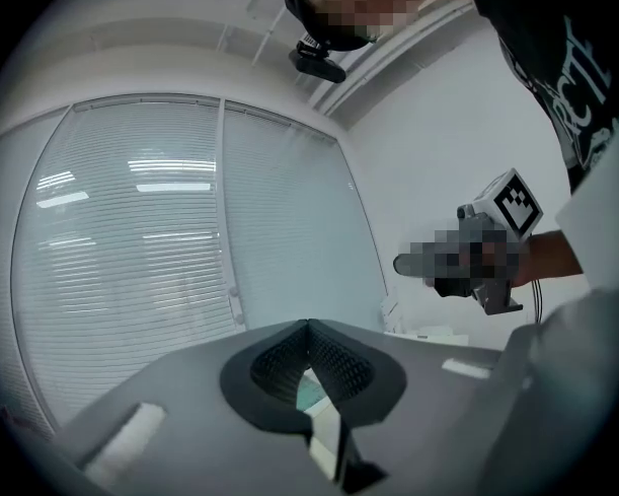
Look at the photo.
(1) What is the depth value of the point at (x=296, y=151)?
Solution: 37.5 inches
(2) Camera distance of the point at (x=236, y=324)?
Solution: 20.2 inches
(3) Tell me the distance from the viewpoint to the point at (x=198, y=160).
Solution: 21.8 inches
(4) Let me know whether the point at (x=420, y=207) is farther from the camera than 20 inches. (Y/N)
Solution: Y
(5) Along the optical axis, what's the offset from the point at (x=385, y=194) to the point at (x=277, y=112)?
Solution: -13.0 inches
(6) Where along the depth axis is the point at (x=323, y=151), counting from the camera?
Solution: 44.9 inches
